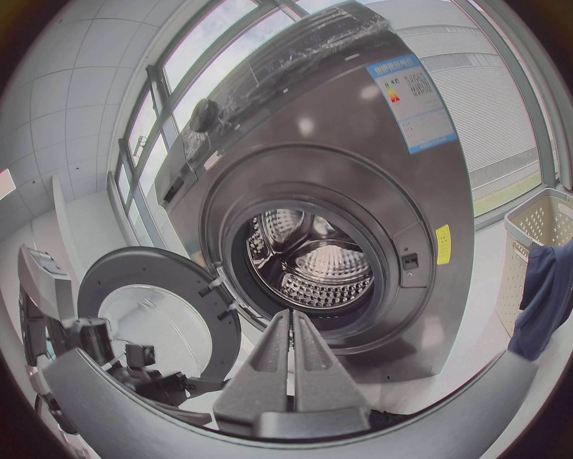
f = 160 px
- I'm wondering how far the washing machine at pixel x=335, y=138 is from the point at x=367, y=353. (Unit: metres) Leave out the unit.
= 0.418
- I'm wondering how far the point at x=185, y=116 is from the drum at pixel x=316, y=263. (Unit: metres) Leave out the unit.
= 1.692
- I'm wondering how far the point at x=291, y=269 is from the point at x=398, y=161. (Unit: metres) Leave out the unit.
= 0.571
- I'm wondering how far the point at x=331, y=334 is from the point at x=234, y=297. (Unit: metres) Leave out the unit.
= 0.253
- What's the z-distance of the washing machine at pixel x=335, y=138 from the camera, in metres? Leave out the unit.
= 0.155
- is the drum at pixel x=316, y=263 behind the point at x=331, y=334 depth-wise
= Yes.
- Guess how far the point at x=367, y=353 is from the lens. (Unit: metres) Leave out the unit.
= 0.267
